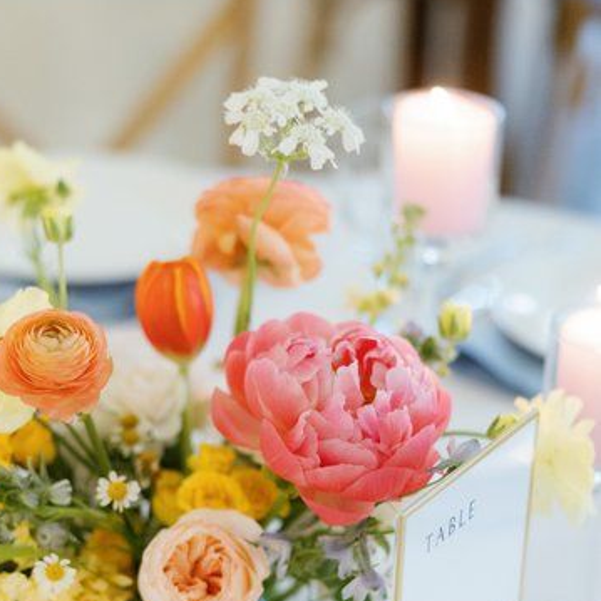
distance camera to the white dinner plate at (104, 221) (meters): 1.64
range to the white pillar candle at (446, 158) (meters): 1.37
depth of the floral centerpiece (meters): 1.07
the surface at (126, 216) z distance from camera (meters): 1.65
